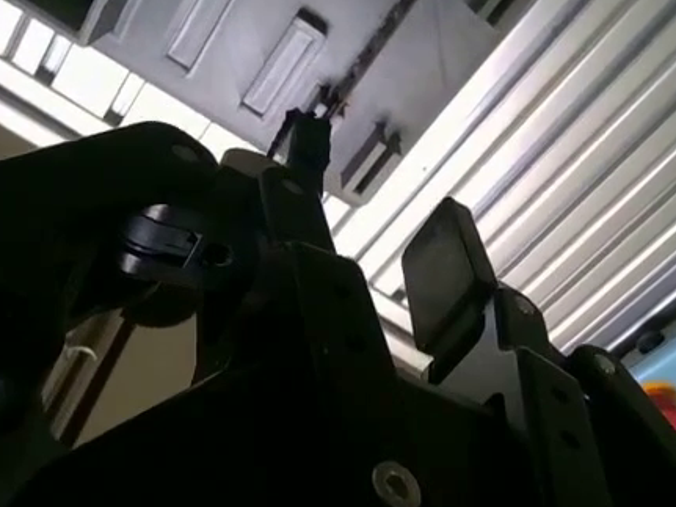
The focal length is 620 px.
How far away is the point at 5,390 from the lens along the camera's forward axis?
6.4 cm

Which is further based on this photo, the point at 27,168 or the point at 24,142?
the point at 24,142

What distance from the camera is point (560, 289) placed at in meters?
0.388

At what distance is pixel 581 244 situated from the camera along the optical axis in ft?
1.211

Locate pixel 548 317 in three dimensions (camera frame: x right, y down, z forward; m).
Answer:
(0.135, 0.041, 0.399)

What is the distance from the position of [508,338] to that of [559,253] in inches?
11.44

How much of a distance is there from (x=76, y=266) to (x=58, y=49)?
27.5cm

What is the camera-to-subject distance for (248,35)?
0.299 metres

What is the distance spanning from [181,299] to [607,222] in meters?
0.316

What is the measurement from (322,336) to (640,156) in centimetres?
31.7

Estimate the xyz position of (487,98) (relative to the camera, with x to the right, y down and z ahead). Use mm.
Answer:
(79, -82, 322)

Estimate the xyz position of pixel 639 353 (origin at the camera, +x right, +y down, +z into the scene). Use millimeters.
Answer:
(189, 63, 388)

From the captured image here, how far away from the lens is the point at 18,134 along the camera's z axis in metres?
0.341

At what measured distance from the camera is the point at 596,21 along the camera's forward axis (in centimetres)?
29.9

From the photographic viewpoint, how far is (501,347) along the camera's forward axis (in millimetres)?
103

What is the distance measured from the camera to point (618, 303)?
0.393 meters

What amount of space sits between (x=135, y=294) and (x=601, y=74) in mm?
291

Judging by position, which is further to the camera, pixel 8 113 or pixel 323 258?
pixel 8 113

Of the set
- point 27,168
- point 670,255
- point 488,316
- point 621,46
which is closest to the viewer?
point 27,168

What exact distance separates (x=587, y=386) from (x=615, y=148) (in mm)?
267

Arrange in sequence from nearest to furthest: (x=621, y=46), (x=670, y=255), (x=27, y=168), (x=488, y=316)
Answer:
(x=27, y=168), (x=488, y=316), (x=621, y=46), (x=670, y=255)

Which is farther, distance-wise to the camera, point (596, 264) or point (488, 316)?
point (596, 264)

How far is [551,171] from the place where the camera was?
0.344 meters
